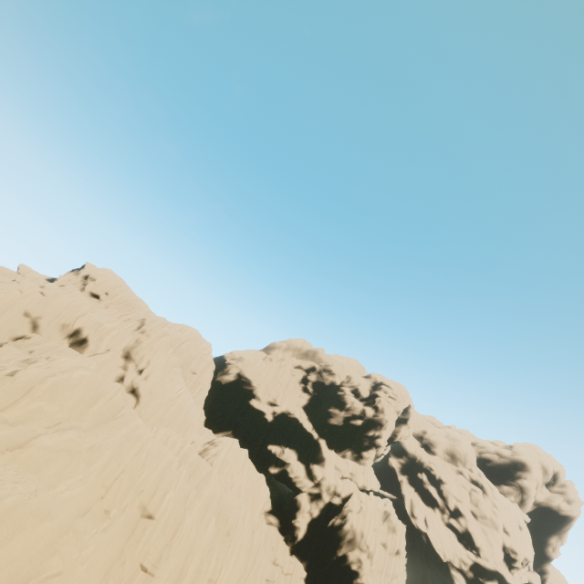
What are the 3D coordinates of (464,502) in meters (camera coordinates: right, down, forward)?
(34.48, 41.94, 58.22)

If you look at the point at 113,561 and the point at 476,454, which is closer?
the point at 113,561

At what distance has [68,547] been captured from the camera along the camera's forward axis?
45.2 feet

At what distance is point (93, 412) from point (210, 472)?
13.7 meters

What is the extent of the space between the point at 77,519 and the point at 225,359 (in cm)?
4598

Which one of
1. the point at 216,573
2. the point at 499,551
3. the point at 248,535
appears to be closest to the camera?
the point at 216,573

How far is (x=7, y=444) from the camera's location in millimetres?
14164

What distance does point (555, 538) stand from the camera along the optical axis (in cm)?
7512

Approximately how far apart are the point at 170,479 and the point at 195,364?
2863 cm

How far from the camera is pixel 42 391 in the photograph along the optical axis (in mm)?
17516

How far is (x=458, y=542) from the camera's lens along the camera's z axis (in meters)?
51.8

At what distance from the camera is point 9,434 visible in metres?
14.7

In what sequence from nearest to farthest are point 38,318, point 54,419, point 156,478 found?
point 54,419 < point 156,478 < point 38,318

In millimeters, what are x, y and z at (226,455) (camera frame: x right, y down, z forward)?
(-8672, 21771, 38812)

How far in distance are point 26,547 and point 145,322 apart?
34115mm

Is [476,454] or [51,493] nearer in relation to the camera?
[51,493]

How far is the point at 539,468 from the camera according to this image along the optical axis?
76375 millimetres

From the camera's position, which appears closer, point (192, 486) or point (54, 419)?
point (54, 419)

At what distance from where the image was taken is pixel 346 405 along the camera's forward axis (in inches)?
2173

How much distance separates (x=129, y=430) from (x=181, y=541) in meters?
9.15

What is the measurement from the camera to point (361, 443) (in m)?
52.7

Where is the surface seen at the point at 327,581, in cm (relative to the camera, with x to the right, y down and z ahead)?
(501, 4130, 4162)

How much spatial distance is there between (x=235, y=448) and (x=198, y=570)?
16.7 m
